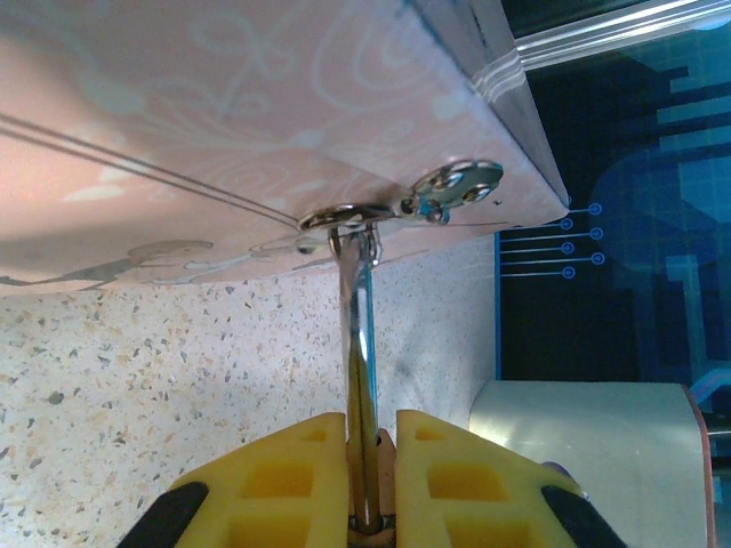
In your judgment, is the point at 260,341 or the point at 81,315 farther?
the point at 260,341

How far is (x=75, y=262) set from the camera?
0.252ft

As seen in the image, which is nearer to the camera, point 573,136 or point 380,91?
point 380,91

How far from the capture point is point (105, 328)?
13.3 centimetres

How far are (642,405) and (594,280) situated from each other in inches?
9.67

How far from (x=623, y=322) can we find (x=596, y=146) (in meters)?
0.263

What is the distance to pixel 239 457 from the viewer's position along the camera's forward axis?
0.230ft

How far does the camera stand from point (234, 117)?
0.041 m

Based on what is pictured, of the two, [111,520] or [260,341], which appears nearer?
[111,520]

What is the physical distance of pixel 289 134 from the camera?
0.151 feet

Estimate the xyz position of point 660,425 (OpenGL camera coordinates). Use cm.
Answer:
(26.0, -13.4, -38.7)

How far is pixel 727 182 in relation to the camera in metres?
0.572

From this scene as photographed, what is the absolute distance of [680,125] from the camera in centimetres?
61.1

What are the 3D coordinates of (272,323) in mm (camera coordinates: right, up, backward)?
(-42, -23, -200)

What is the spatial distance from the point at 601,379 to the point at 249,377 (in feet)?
1.830

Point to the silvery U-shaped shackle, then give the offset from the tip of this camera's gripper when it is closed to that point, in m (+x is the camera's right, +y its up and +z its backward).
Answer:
(362,309), offset (-0.002, 0.028, 0.019)

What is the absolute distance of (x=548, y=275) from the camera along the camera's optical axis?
0.654 metres

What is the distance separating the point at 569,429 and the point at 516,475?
412 millimetres
